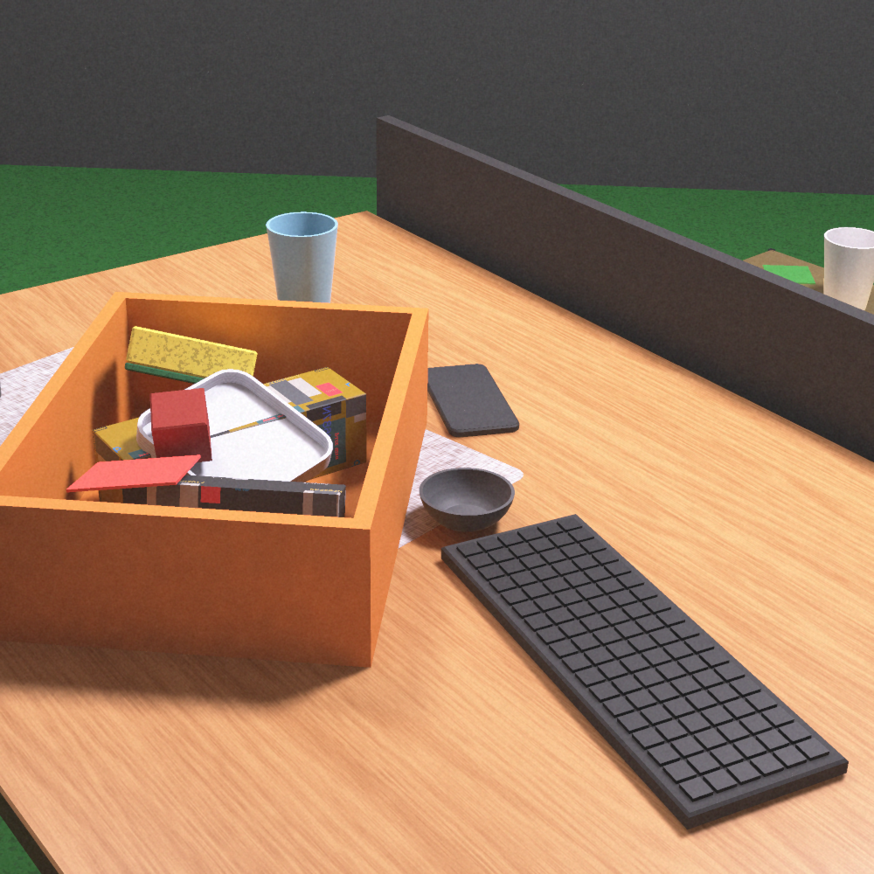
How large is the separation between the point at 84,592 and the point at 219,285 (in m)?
0.720

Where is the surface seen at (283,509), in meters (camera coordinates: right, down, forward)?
(-0.117, 0.056, 1.165)

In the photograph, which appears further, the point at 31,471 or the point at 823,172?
the point at 823,172

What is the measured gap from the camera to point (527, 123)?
486.4 cm

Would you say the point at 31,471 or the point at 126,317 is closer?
the point at 31,471

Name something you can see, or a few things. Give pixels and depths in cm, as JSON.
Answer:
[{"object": "bowl", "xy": [467, 498], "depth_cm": 134.5}, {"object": "keyboard", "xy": [643, 671], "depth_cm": 111.0}]

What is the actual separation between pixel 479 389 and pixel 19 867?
114.2 centimetres

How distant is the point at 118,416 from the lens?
1.444 metres

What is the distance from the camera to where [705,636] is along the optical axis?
1.155 meters

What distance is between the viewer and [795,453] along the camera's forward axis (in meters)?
1.445

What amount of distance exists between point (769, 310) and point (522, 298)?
0.342 metres

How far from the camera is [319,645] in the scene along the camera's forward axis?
113.2 centimetres

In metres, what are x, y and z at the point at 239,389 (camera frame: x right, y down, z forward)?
(-0.174, -0.042, 1.348)

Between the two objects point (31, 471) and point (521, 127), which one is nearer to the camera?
point (31, 471)

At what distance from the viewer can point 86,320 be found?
169.4 centimetres

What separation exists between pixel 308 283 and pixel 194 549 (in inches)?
23.93

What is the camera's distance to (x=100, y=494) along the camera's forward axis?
1.330m

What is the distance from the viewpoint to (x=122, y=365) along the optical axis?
4.751ft
